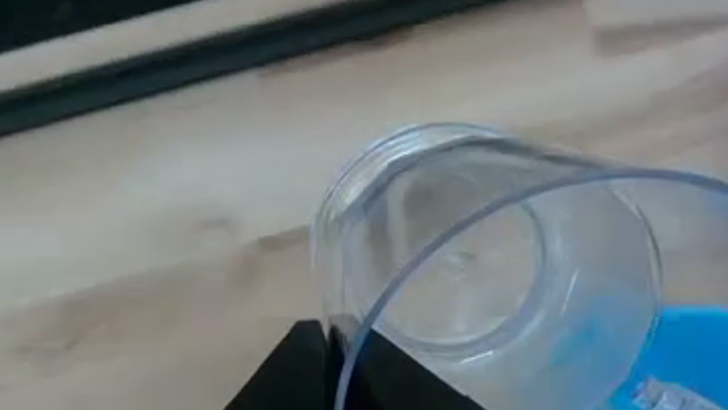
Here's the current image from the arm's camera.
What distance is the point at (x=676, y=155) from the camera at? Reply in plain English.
The scene depth at the point at (x=676, y=155) is 43.0 cm.
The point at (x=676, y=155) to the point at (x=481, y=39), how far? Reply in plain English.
The point at (x=676, y=155) and the point at (x=481, y=39) sit about 13.8 cm from each other.
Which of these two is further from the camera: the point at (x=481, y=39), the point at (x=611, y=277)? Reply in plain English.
Between the point at (x=481, y=39) and the point at (x=611, y=277), the greater distance from the camera belongs to the point at (x=481, y=39).
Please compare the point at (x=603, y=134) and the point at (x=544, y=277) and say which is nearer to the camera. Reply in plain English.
Between the point at (x=603, y=134) and the point at (x=544, y=277), the one that comes first in depth is the point at (x=544, y=277).
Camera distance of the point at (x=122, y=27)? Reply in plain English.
Seen from the camera, the point at (x=122, y=27) lies at a depth of 36.1 cm.
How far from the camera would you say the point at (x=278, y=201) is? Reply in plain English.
The distance from the camera to the point at (x=278, y=201) is 37.6 cm.
